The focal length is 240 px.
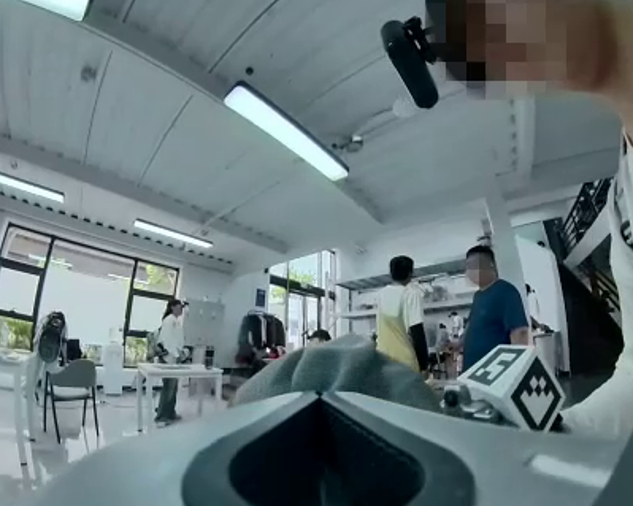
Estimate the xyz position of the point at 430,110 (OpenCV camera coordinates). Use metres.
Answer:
(0.956, -1.223, 1.777)

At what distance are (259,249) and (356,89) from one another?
3.649m

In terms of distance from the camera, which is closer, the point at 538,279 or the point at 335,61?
the point at 335,61

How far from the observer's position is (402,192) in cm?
292.8

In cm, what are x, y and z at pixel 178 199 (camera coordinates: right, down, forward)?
(-191.5, -77.7, 305.6)

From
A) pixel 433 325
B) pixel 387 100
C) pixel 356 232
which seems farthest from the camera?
pixel 356 232

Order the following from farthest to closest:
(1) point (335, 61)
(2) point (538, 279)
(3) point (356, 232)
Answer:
(2) point (538, 279) > (3) point (356, 232) > (1) point (335, 61)

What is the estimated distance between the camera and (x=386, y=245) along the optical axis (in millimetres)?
5804

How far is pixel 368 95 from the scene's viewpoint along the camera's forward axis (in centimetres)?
172.5

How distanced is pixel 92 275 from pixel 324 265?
16.550ft

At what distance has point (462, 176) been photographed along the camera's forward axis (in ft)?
8.292

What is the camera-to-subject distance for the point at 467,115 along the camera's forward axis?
175.8cm

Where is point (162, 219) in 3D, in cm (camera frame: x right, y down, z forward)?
(-255.3, -58.9, 359.1)

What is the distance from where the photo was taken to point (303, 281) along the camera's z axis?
5667 millimetres

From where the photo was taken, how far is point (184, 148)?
2.215 metres

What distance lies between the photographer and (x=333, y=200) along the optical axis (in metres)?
3.174

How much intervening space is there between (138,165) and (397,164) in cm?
292.4

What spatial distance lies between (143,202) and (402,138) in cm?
311.5

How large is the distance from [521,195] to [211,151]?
3472mm

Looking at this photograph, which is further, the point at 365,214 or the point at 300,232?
the point at 300,232

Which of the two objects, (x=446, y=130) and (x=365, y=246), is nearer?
(x=446, y=130)

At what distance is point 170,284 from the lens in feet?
15.340

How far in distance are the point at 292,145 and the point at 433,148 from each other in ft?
4.677
